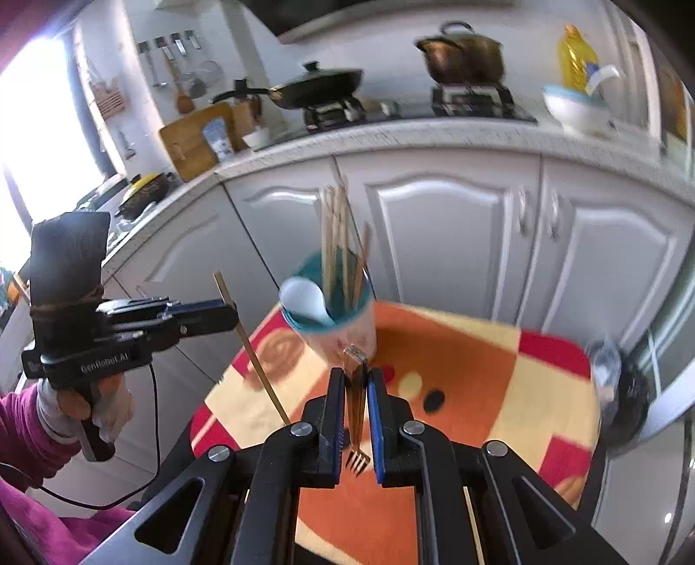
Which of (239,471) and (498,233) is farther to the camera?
(498,233)

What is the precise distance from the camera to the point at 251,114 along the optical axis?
0.843 meters

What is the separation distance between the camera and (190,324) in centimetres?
15.2

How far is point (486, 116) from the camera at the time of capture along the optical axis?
0.390 m

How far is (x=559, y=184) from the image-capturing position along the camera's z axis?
1.144ft

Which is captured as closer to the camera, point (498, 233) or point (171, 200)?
point (498, 233)

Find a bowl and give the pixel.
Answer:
(573, 108)

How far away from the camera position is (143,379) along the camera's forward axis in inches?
24.58

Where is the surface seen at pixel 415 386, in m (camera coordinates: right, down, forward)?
(0.090, 0.107, 0.352)

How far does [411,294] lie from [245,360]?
20.12 inches

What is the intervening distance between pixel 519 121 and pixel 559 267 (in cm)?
33.2

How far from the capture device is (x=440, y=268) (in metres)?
0.660

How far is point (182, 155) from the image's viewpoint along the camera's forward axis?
2.589ft

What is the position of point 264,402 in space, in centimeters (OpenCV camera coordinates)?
(-13.8, 14.9, 39.5)

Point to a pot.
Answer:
[462, 52]

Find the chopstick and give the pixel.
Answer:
(249, 348)

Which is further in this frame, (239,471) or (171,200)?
(171,200)

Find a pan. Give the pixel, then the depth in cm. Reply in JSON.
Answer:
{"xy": [316, 85], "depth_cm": 55.9}

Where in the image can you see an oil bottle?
(575, 57)

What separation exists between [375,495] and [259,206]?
81.8cm

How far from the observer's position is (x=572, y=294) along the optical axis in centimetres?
49.3

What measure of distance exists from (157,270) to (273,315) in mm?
439

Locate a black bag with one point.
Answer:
(626, 391)
